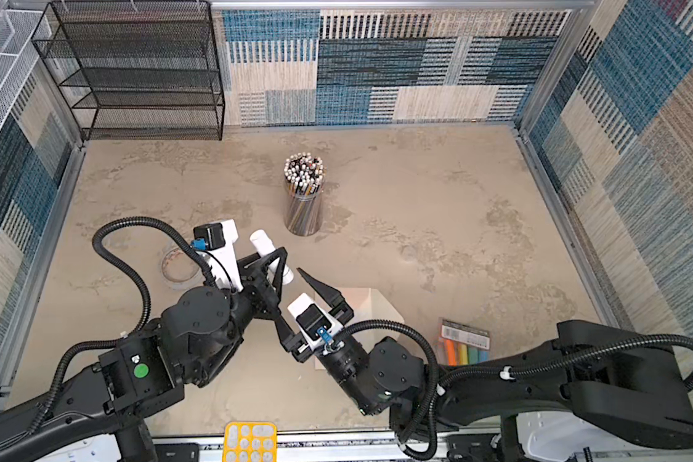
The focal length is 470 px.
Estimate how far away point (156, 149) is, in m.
1.187
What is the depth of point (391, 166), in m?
1.160
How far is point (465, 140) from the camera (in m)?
1.207
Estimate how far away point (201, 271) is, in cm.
57.4
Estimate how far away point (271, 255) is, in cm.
65.4
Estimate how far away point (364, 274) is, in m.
0.969
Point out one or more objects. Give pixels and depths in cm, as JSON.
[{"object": "black wire shelf rack", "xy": [121, 70], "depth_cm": 111.7}, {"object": "metal cup of pencils", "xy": [303, 172], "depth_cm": 89.3}]
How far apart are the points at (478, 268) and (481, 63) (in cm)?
49.2
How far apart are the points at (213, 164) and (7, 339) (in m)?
0.569
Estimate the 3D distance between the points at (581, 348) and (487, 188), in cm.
64.3
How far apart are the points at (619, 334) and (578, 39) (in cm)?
78.6
